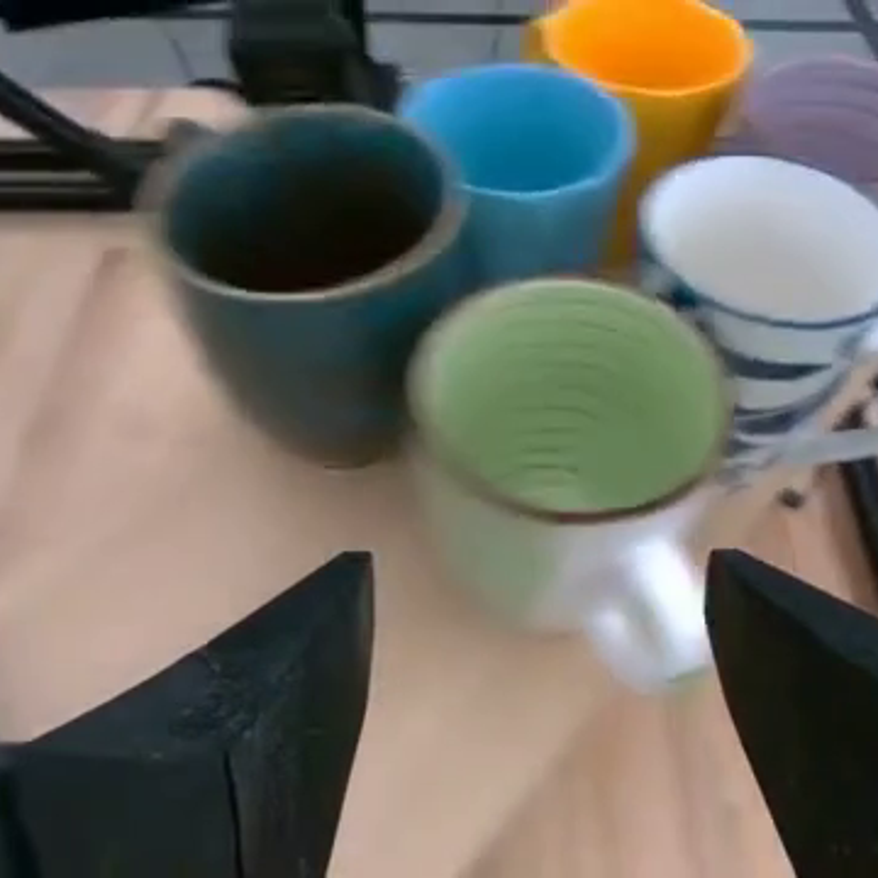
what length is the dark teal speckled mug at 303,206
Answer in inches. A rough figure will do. 5 inches
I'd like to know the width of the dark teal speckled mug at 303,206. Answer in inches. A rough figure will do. 4 inches
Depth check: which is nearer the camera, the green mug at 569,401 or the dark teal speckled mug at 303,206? the green mug
